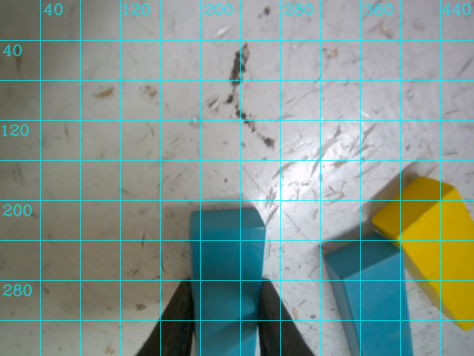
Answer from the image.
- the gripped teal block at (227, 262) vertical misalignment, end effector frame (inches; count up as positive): 1.0
